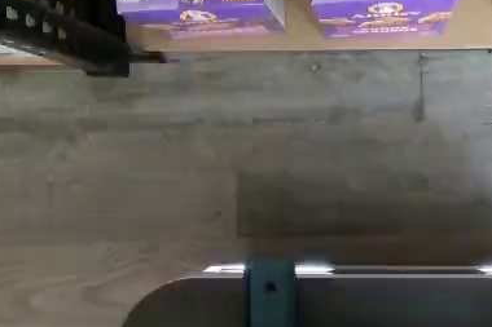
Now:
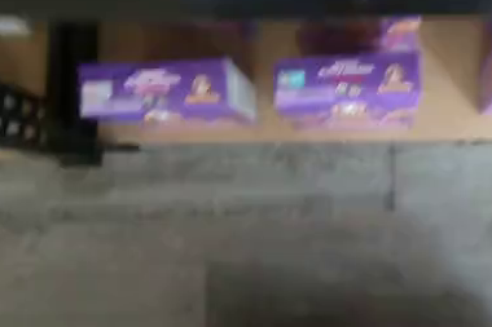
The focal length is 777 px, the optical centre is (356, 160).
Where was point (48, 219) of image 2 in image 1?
[78, 128]
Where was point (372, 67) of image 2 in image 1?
out of view
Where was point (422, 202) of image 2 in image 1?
[451, 111]
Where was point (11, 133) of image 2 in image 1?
[46, 32]
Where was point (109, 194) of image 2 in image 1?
[138, 103]
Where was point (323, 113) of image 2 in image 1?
[357, 15]
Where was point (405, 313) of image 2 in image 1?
[433, 221]
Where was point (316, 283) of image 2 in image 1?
[345, 192]
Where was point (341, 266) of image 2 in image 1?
[369, 176]
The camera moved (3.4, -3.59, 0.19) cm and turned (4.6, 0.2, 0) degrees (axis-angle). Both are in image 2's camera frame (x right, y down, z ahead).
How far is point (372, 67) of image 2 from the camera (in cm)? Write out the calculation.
Match in image 1: out of view, so can't triangulate
Depth by eye: about 74.3 cm
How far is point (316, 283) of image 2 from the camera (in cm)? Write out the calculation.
Match in image 1: (345, 192)
Lens distortion: small
Without the rotation = (345, 192) rotated by (-4.6, -0.2, 0) degrees = (342, 255)
Shift in y = 255 - 283 = -28 px
Pixels from centre = 255 - 160 = 95 px
Depth = (focal length * move down - pixels from centre * move ahead) / shift = (777 * (-3.59) - 95 * 0.19) / (-28) = (-2789.43 - 18.05) / (-28) = -2807.48 / (-28) = 100.3 cm
